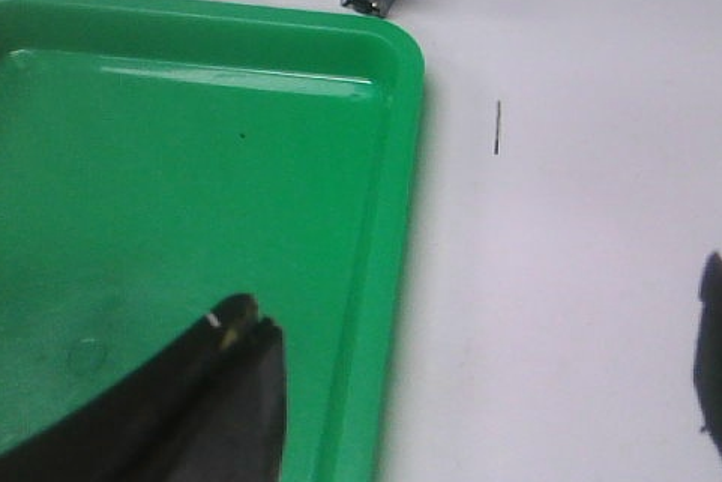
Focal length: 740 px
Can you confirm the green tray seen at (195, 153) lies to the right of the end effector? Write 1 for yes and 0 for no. 0
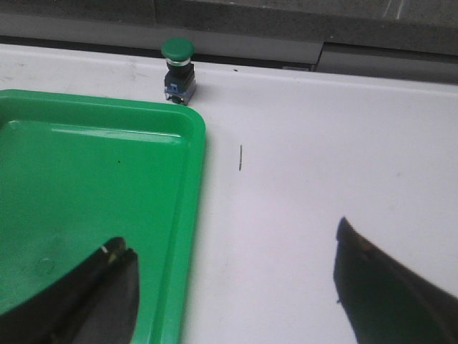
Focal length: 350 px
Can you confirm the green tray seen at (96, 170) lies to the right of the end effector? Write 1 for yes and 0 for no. 0
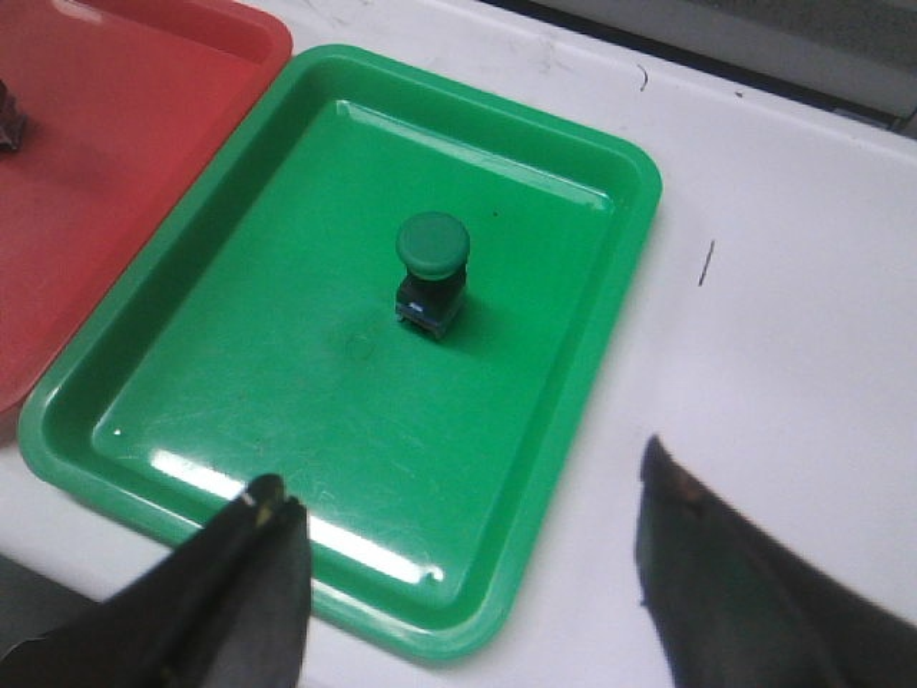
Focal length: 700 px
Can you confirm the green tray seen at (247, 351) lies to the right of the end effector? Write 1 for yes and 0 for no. 0
